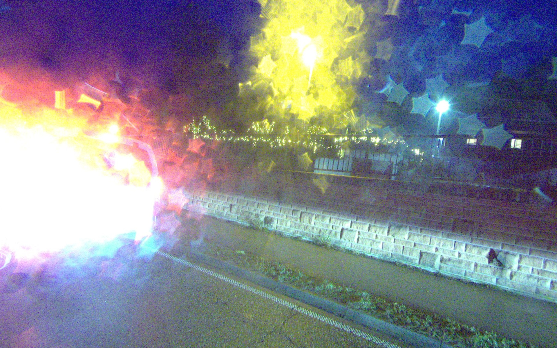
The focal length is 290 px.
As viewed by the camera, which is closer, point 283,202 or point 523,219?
point 523,219

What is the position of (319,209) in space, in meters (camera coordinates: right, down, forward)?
(1.01, 0.68, 7.17)

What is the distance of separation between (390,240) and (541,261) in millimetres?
2456

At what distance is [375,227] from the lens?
252 inches

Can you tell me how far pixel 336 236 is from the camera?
22.5 feet

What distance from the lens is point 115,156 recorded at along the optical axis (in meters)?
3.95

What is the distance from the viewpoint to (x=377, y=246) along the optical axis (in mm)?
6310

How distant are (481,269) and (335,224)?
292 centimetres

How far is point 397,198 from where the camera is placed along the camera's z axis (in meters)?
6.22

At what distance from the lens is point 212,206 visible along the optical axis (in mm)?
9089

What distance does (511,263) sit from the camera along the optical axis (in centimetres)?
509

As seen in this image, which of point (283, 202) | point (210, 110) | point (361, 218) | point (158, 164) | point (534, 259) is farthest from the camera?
point (210, 110)

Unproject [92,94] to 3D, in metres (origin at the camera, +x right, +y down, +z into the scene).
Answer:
(-2.37, -1.06, 3.62)

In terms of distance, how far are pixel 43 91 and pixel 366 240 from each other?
19.9ft

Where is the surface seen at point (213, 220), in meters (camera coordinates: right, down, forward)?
(-2.05, 1.16, 8.93)

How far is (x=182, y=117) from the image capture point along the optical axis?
125ft

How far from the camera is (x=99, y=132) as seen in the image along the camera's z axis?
12.5ft

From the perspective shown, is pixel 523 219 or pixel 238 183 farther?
pixel 238 183

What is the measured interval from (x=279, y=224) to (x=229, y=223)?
1702 millimetres

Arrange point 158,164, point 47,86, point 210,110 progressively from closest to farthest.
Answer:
point 47,86 < point 158,164 < point 210,110

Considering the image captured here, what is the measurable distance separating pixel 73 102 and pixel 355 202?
5.54 meters

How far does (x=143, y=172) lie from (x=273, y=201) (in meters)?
4.06

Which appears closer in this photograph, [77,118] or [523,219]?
[77,118]
